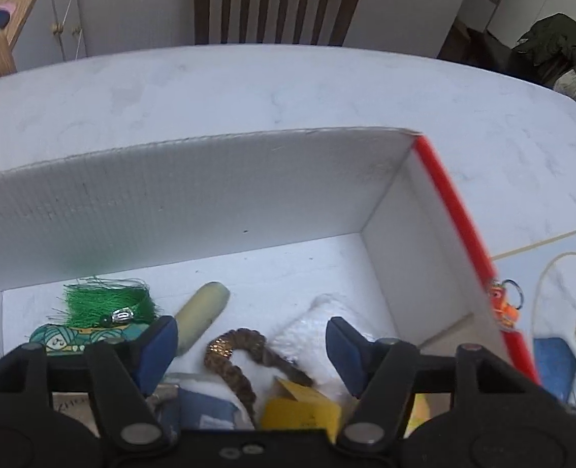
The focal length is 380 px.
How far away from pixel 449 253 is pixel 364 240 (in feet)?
0.316

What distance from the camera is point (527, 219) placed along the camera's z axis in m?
0.346

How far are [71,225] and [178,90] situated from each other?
0.208 metres

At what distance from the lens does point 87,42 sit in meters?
0.851

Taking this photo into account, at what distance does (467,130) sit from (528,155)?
101 millimetres

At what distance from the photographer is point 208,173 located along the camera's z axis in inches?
7.22

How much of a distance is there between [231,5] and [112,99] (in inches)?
27.55

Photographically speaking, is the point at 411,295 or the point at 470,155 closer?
the point at 411,295

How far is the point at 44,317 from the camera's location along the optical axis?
0.670 feet

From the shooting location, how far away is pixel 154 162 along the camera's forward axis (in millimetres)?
166

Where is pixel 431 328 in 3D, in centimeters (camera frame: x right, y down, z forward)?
(8.6, 5.5, 21.0)

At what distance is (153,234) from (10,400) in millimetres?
161

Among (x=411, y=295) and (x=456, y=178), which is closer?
(x=411, y=295)

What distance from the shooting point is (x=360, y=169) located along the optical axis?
0.215m

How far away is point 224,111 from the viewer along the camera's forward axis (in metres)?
0.332

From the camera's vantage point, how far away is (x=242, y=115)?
33.4 cm

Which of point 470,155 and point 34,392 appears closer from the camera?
point 34,392

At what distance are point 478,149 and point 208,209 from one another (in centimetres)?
32.8

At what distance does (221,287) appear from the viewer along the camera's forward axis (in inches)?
8.80

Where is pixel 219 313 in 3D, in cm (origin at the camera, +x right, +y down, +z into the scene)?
(-4.3, 5.0, 23.3)

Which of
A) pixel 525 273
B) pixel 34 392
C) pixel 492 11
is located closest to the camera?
pixel 34 392

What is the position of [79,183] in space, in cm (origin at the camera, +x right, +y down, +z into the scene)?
(-9.8, -2.4, 15.9)

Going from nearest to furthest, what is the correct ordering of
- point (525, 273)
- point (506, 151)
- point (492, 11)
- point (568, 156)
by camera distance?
point (525, 273), point (506, 151), point (568, 156), point (492, 11)
